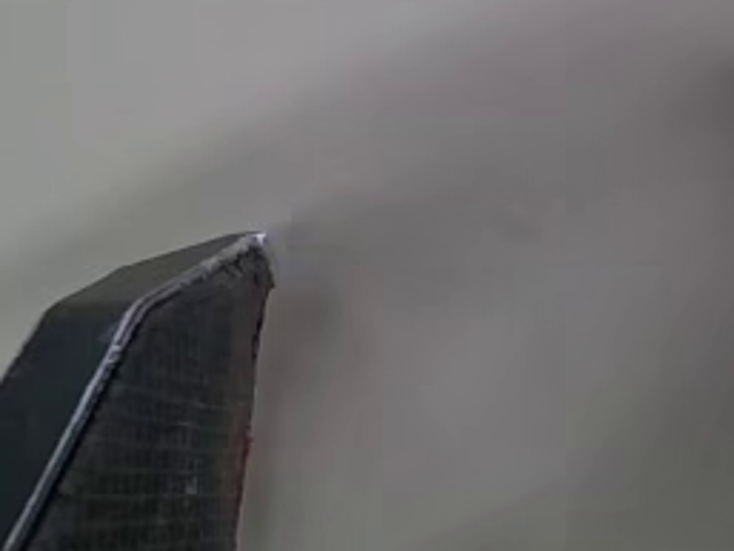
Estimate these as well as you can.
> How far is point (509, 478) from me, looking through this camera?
4.1 in.
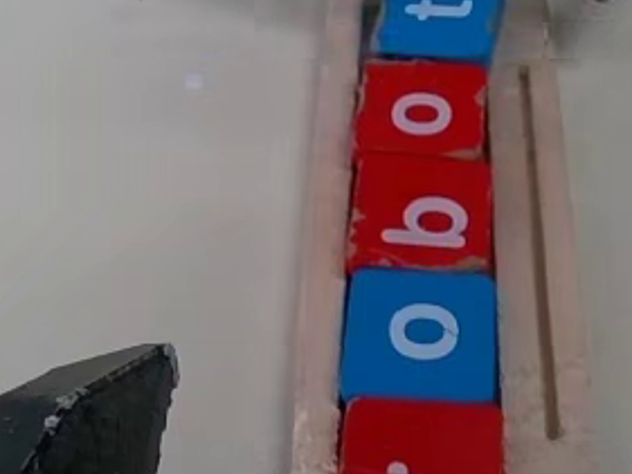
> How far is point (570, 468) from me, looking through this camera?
6.6 in.
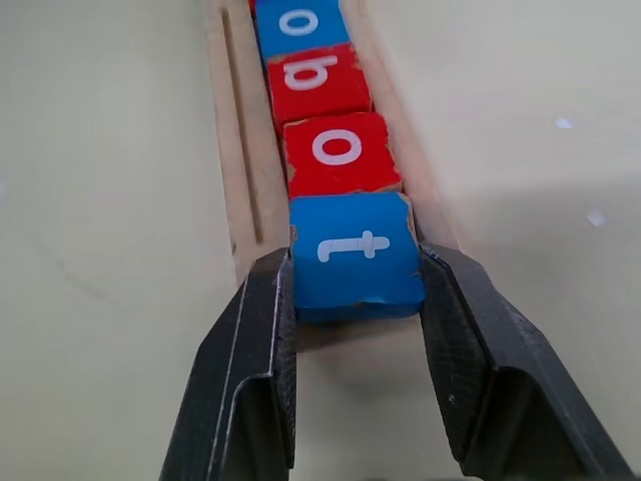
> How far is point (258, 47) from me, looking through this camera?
5.6 in.
